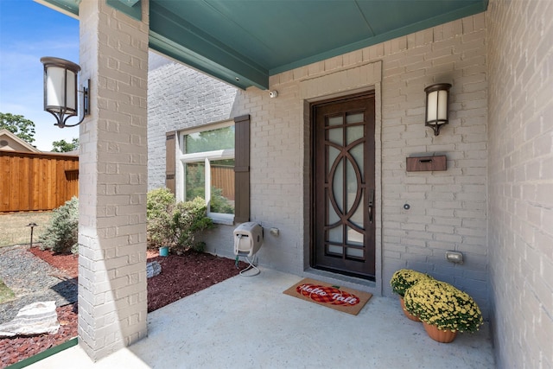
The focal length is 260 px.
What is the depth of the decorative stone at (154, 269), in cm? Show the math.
Edge pixels: (153, 261), (153, 276)
Actual size ≈ 23.9 cm
Apparent size = 276 - 261 = 15 px
Distance = focal length × actual size / apparent size = 260 × 23.9 / 15 = 414.3 cm
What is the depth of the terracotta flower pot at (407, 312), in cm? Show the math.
Edge pixels: (400, 297), (419, 321)
Actual size ≈ 31.0 cm
Apparent size = √((419 - 400)² + (321 - 297)²) = 31 px
Distance = focal length × actual size / apparent size = 260 × 31.0 / 31 = 260.0 cm
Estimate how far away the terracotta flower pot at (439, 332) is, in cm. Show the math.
Edge pixels: (422, 324), (457, 334)
Actual size ≈ 30.6 cm
Apparent size = √((457 - 422)² + (334 - 324)²) = 36 px
Distance = focal length × actual size / apparent size = 260 × 30.6 / 36 = 221.0 cm
